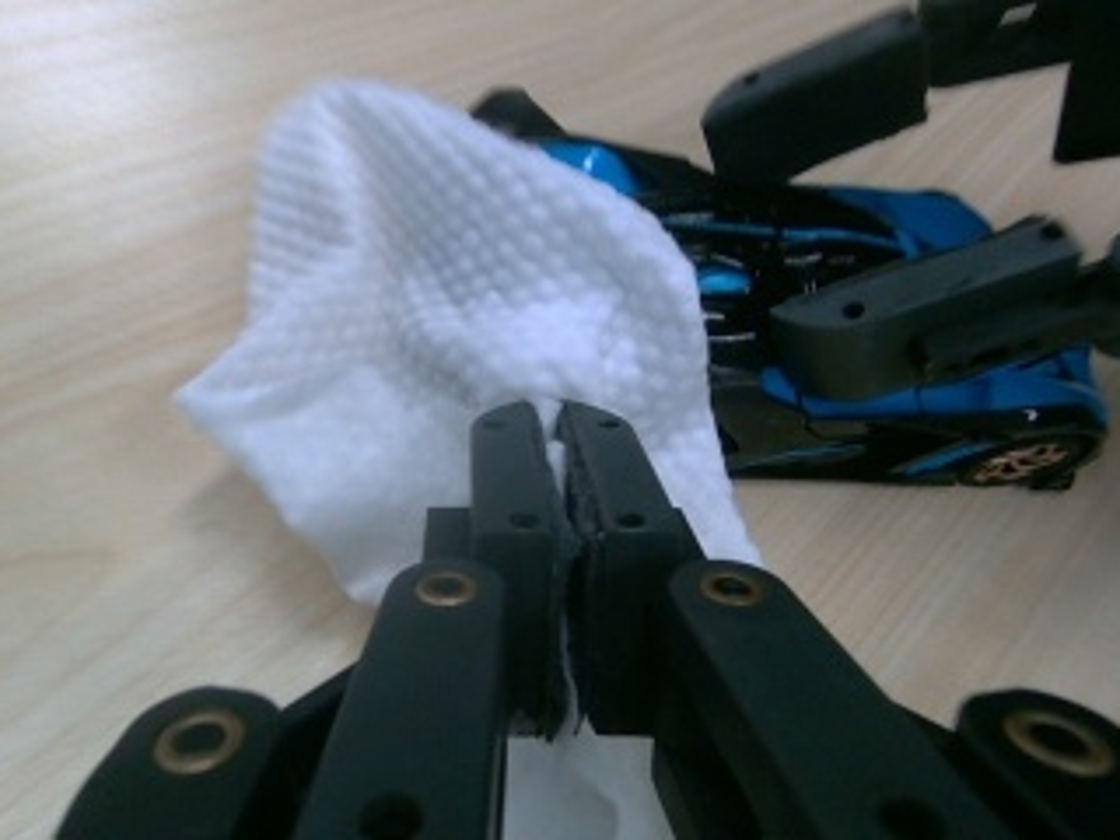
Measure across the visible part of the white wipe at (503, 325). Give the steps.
Real span ≈ 6.3 cm
Edges: (218, 357), (698, 304)
Span in the image = sqrt((698 - 218)^2 + (357 - 304)^2) = 483 px
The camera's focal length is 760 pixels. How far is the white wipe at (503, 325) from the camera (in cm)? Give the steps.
Depth = focal length * real span / span in the image = 760 * 6.3 / 483 = 9.9 cm
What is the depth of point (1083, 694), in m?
0.137
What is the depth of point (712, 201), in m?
0.140
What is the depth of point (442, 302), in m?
0.102
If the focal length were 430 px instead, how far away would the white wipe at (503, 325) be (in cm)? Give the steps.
Depth = focal length * real span / span in the image = 430 * 6.3 / 483 = 5.6 cm
